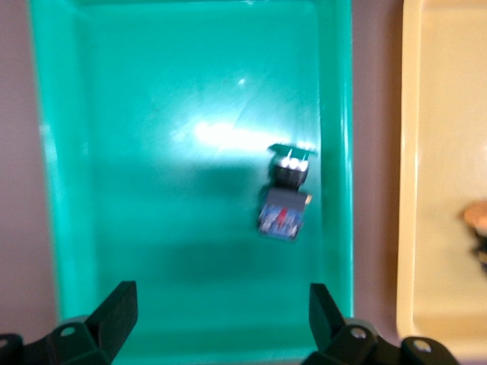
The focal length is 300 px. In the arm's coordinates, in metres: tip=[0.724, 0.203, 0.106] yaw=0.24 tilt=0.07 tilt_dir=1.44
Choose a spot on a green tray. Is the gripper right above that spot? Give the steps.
Green tray: at (168, 96)
Spot straight below the gripper: (229, 243)
Error right in the picture ≈ -0.052 m
Error up in the picture ≈ 0.133 m
Picture right, in the arm's axes = (cos(yaw), sin(yaw)) = (cos(0.24), sin(0.24)) = (0.971, 0.238)
Picture up, in the arm's axes = (-sin(yaw), cos(yaw)) = (-0.238, 0.971)
Move = error right × picture right + error up × picture up = -0.052 × (0.971, 0.238) + 0.133 × (-0.238, 0.971) = (-0.082, 0.117) m
New position = tip + move = (0.724, 0.203) + (-0.082, 0.117) = (0.642, 0.320) m
Length of the move = √((-0.082)² + 0.117²) = 0.143 m
Lined up (within 0.02 m)? 0.143 ≥ 0.02, so no
